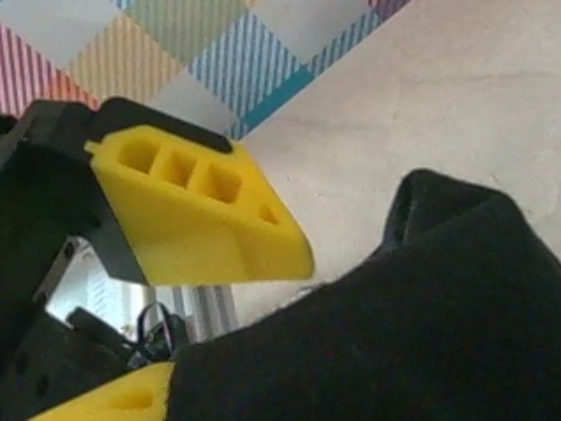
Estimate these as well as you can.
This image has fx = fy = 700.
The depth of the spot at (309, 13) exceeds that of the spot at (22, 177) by 19 inches.
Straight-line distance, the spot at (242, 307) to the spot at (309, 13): 12 inches.
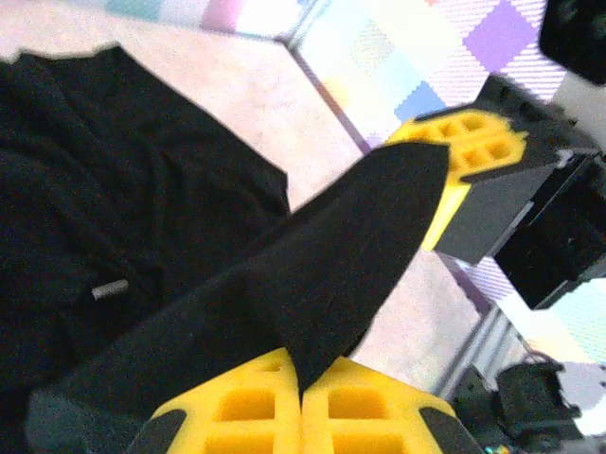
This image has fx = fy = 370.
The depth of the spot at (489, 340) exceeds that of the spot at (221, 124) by 5 inches.
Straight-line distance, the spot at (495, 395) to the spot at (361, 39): 27 inches.
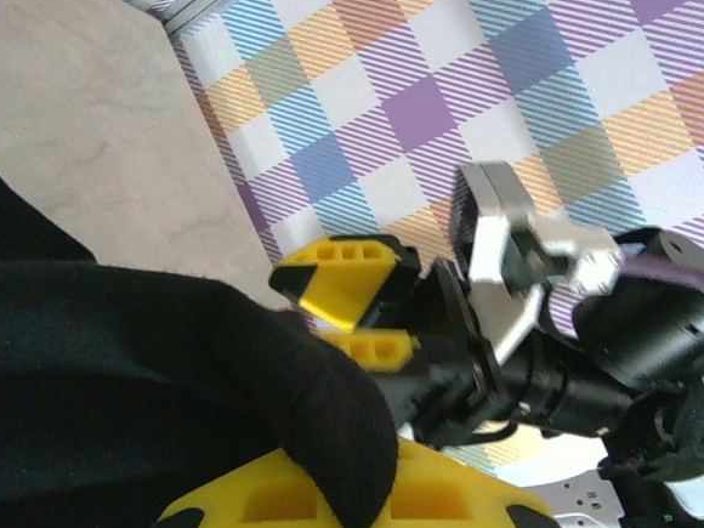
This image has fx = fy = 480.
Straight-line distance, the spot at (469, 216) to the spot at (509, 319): 2 inches.
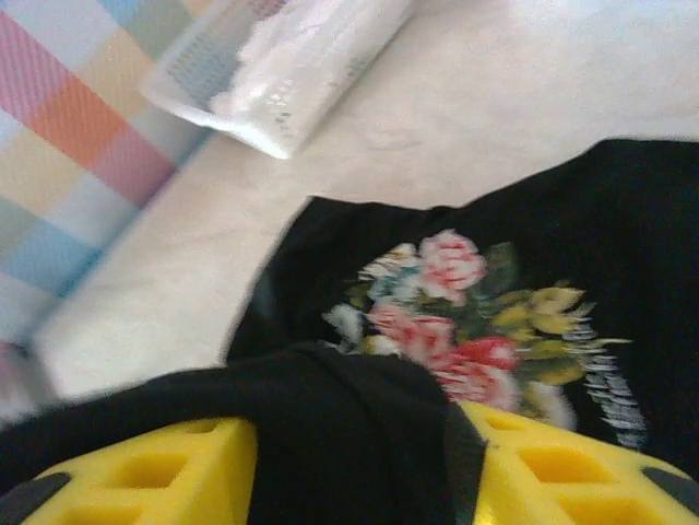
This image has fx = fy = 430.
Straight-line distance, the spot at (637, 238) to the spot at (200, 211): 19 inches.
